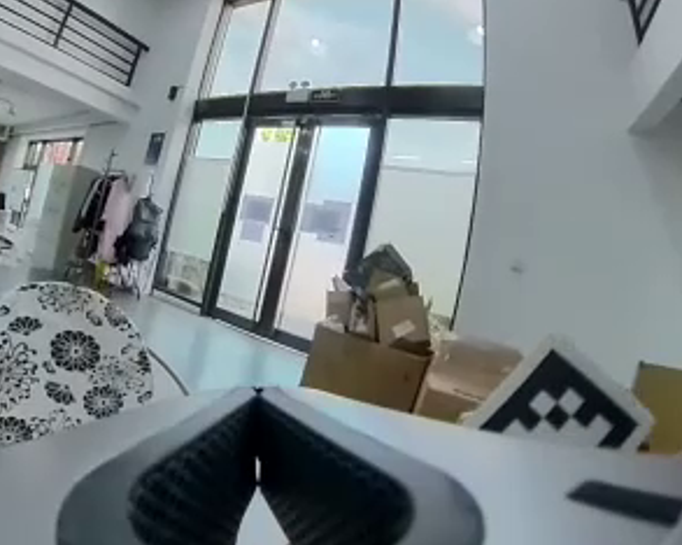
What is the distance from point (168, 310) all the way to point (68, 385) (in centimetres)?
328.1

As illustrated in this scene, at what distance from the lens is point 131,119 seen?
3.973 m

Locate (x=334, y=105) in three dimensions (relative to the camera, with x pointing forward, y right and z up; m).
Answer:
(3.444, -0.017, 1.718)

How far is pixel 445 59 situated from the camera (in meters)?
3.119

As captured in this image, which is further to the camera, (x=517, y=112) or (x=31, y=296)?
(x=517, y=112)

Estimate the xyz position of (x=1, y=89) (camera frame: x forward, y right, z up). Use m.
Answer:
(3.014, -4.660, 2.499)

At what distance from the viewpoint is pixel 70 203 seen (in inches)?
145.88

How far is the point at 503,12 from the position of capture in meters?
2.668

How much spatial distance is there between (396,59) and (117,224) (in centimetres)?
350.2

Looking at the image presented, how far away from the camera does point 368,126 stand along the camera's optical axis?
3408 millimetres

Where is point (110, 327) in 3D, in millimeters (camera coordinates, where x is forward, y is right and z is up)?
(631, -467, -130)

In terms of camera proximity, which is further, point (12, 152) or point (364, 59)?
point (12, 152)

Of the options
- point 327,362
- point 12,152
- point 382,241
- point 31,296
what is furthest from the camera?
point 12,152

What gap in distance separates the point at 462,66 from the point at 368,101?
96.8 centimetres

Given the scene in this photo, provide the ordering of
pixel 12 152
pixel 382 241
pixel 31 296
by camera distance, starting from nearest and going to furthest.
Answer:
pixel 31 296
pixel 382 241
pixel 12 152

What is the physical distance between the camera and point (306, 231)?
3586 mm

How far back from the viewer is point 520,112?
2.682m

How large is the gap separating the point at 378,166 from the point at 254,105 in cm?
164.3

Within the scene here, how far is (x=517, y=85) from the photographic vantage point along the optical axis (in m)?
2.677

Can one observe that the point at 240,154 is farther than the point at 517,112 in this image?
Yes

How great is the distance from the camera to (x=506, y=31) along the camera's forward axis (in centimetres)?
267.6

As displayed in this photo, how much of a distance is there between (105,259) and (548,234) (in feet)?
13.804

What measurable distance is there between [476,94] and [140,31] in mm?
4594
